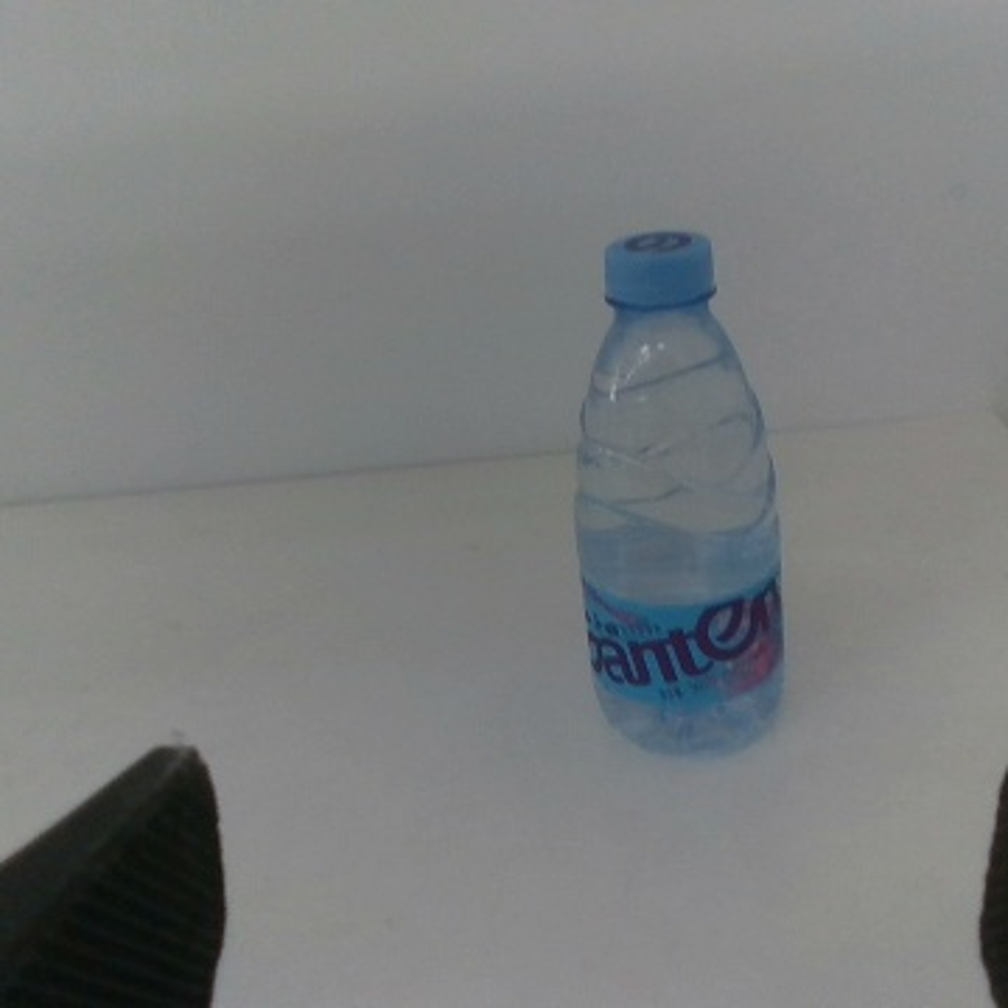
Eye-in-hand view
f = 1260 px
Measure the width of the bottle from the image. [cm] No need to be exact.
6
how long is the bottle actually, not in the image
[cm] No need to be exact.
16
